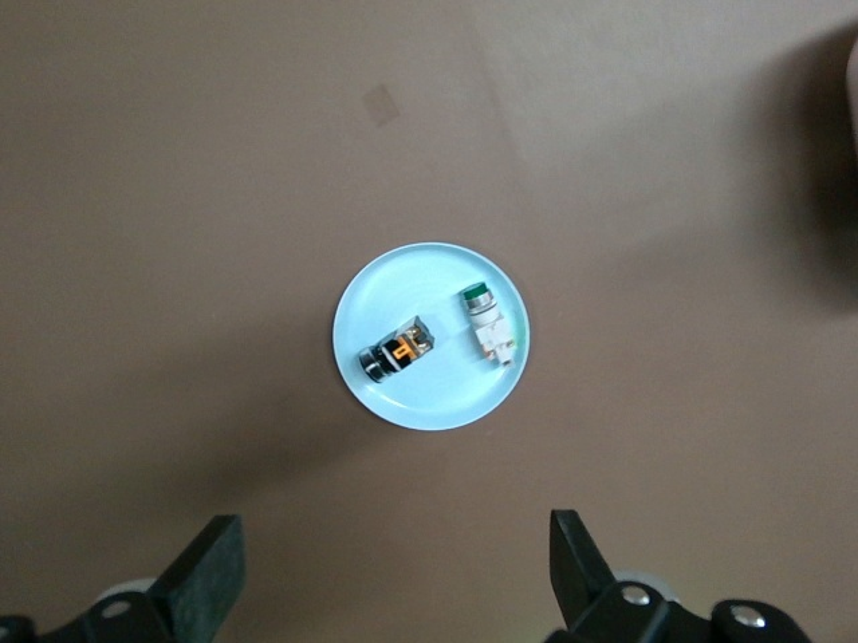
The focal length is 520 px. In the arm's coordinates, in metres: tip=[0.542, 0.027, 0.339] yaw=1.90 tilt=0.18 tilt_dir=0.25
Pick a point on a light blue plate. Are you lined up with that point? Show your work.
Light blue plate: at (451, 387)
Where the gripper would land: (426, 297)
Offset right in the image ≈ 0.022 m
Offset up in the image ≈ -0.091 m
Image right, in the arm's axes = (cos(yaw), sin(yaw)) = (cos(1.90), sin(1.90)) = (-0.323, 0.946)
Image up, in the arm's axes = (-sin(yaw), cos(yaw)) = (-0.946, -0.323)
Move = offset right · image right + offset up · image up = 0.022 · (-0.323, 0.946) + (-0.091) · (-0.946, -0.323) = (0.079, 0.050) m
New position = tip + move = (0.542, 0.027) + (0.079, 0.050) = (0.621, 0.077) m
Distance to move = √(0.079² + 0.050²) = 0.093 m
Lined up (within 0.02 m)? 0.093 ≥ 0.02, so no
